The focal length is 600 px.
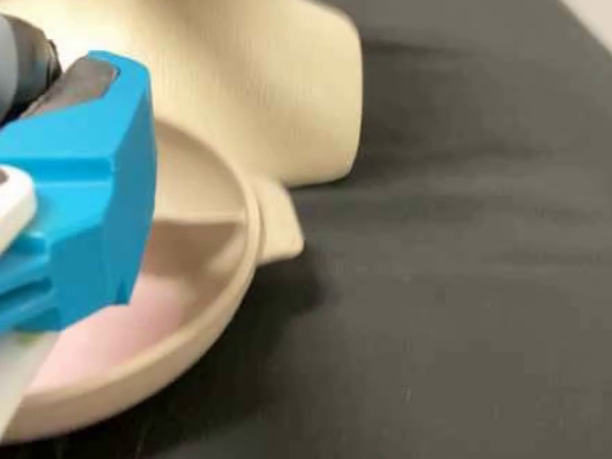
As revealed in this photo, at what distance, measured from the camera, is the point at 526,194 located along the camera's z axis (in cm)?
36.0

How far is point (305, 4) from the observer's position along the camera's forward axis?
1.182 feet

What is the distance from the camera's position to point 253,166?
0.333 meters

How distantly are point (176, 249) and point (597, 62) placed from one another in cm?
41.8

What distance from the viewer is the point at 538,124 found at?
1.373ft

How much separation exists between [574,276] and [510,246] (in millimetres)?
36

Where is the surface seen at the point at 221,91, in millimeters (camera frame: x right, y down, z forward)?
(-46, -75, 325)

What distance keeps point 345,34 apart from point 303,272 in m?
0.162

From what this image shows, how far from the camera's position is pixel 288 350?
26.7 centimetres

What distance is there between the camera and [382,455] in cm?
23.7

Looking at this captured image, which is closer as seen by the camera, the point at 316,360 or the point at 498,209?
the point at 316,360

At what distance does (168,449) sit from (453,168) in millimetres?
232

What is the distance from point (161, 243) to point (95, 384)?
82mm

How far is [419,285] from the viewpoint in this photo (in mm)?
300

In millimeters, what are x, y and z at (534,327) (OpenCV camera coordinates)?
(110, 47, 287)

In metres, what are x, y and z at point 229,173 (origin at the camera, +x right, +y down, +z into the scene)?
(-0.035, -0.026, 0.277)

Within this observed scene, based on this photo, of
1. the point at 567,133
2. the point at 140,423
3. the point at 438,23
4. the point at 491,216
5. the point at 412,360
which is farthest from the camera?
the point at 438,23

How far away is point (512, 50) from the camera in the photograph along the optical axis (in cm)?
50.3

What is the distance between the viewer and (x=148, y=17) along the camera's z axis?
0.310 meters

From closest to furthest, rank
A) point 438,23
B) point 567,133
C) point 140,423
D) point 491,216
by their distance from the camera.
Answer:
point 140,423 → point 491,216 → point 567,133 → point 438,23

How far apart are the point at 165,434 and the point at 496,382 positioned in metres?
0.138

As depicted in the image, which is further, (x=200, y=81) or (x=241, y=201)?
(x=200, y=81)

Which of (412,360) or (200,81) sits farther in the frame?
(200,81)
